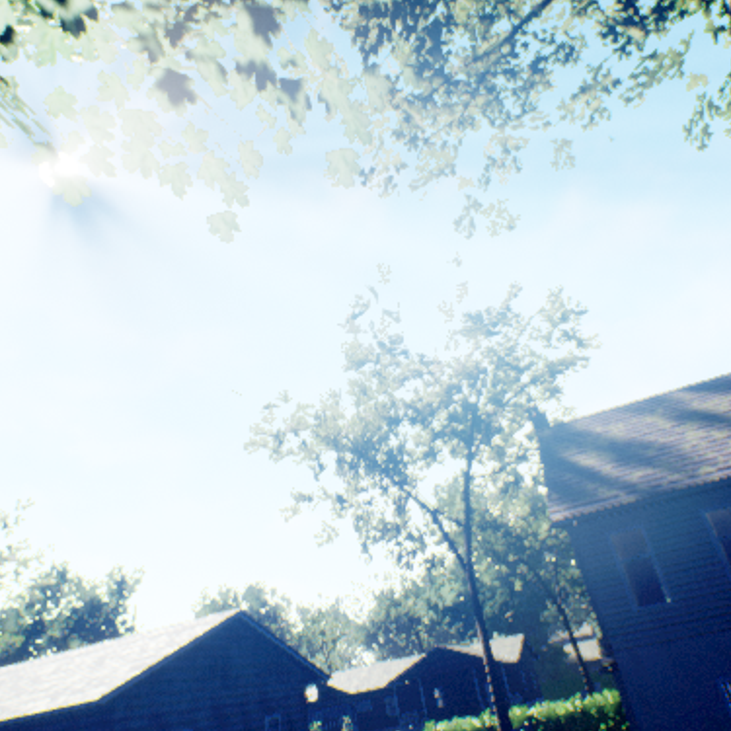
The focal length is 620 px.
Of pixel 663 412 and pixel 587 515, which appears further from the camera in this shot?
pixel 663 412

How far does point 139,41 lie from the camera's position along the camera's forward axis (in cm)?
732

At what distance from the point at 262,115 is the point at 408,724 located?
200 feet

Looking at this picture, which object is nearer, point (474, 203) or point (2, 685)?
point (474, 203)

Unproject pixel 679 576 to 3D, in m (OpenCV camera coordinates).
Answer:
(8.20, 5.42, 16.99)

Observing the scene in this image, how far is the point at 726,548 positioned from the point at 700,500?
1.32 metres

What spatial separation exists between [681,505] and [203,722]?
15110 mm

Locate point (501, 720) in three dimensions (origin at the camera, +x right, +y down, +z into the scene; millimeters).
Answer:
(6518, 16878, 31570)

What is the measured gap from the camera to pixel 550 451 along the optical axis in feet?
74.5

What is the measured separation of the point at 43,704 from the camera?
16233 millimetres

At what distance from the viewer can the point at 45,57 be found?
7.36 m

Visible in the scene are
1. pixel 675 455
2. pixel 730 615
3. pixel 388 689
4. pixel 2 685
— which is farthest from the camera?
pixel 388 689

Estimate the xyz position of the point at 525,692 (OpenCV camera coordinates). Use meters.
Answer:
(14.57, 29.68, 60.03)

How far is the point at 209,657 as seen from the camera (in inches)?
801

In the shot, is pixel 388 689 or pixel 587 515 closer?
pixel 587 515

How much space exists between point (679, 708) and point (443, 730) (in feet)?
74.8

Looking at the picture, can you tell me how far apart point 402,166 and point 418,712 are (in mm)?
62921

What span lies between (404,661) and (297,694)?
46891 mm

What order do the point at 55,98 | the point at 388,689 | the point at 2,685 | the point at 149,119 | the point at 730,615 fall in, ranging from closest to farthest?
the point at 55,98 < the point at 149,119 < the point at 730,615 < the point at 2,685 < the point at 388,689

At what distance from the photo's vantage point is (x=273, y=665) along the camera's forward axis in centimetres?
2356

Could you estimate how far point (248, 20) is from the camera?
819 centimetres

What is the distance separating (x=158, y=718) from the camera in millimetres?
17679

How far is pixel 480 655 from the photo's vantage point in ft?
183
